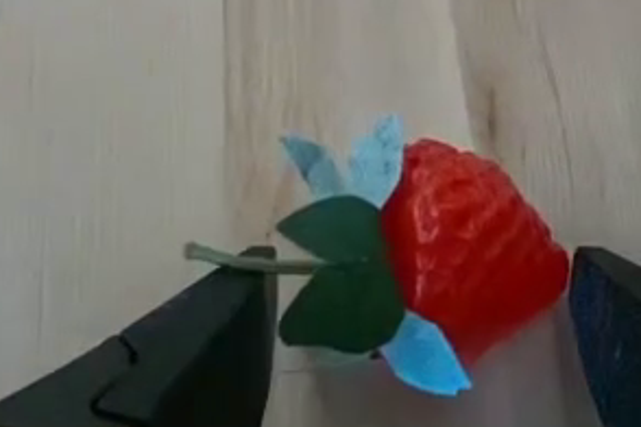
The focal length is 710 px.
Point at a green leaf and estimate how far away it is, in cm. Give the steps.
Location: (347, 310)
Edge pixels: (342, 264), (342, 351)
Apparent size = 351 - 264 = 87 px
Actual size ≈ 1.2 cm
Depth = focal length · actual size / apparent size = 710 · 1.2 / 87 = 9.8 cm
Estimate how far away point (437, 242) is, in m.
0.099
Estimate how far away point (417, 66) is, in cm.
13.0
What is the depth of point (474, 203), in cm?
10.2
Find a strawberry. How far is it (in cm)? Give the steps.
Location: (478, 260)
Edge pixels: (404, 173), (522, 324)
Apparent size = √((522 - 404)² + (324 - 173)²) = 192 px
Actual size ≈ 2.8 cm
Depth = focal length · actual size / apparent size = 710 · 2.8 / 192 = 10.4 cm
